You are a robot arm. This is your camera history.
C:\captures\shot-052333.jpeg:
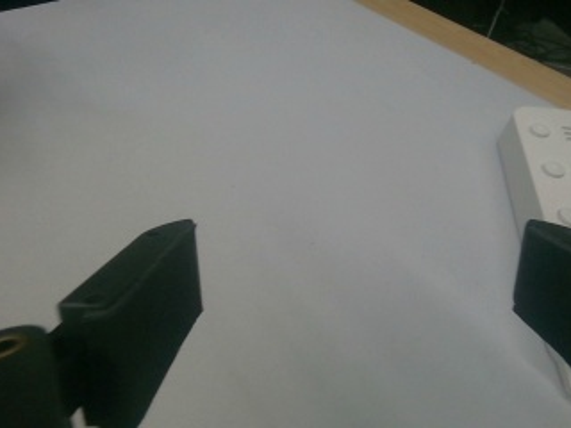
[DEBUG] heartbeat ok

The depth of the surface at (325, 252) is 249 mm.
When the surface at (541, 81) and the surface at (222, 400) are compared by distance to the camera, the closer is the surface at (222, 400).
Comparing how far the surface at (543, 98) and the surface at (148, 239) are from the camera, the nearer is the surface at (148, 239).
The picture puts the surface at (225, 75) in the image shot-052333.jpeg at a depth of 378 mm.
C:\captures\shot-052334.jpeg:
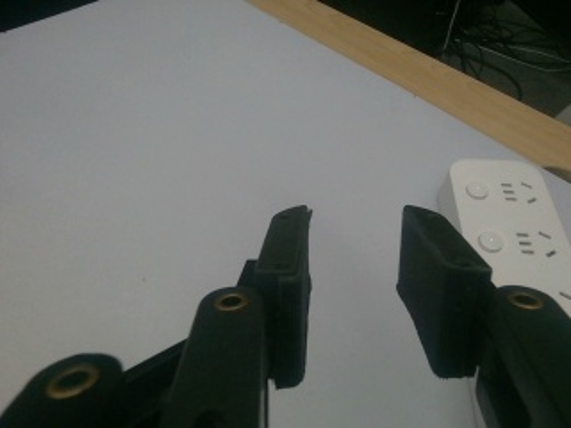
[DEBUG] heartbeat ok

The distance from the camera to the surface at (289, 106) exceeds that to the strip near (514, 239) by 129 mm.
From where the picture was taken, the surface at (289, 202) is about 295 mm away.
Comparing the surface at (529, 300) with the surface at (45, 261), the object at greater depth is the surface at (45, 261).
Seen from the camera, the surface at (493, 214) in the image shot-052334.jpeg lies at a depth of 244 mm.
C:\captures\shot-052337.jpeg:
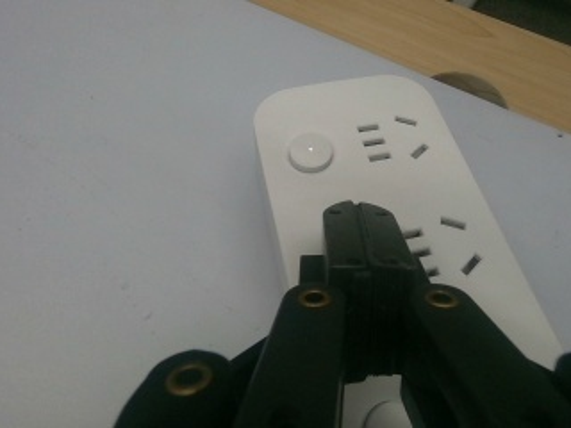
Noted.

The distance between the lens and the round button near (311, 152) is 126 mm.
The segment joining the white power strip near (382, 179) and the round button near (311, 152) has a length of 25 mm.
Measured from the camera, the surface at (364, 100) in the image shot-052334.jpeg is 361 mm away.
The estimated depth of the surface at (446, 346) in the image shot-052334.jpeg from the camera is 75 mm.
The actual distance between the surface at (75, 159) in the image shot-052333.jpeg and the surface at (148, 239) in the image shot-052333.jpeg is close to 265 mm.
